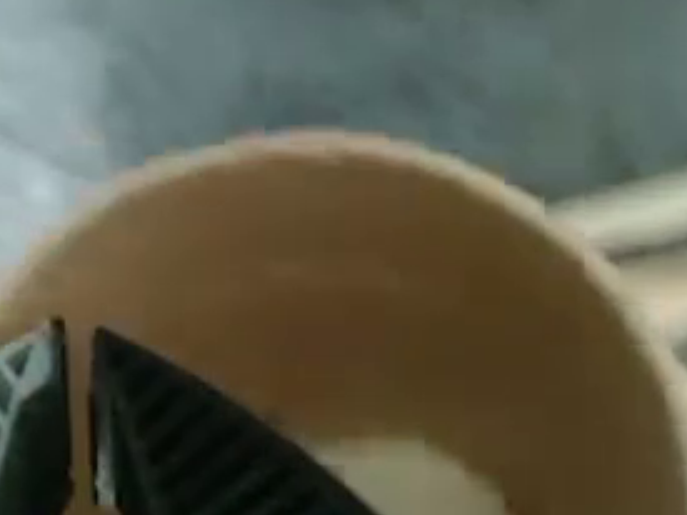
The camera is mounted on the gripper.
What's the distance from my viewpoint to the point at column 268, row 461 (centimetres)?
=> 10.6
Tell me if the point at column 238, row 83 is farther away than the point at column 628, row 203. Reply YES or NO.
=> NO
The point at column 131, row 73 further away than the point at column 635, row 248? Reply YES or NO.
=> NO
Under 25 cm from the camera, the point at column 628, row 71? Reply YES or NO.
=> YES
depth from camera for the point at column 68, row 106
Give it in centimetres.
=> 13.2
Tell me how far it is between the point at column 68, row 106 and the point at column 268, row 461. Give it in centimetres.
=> 5.2
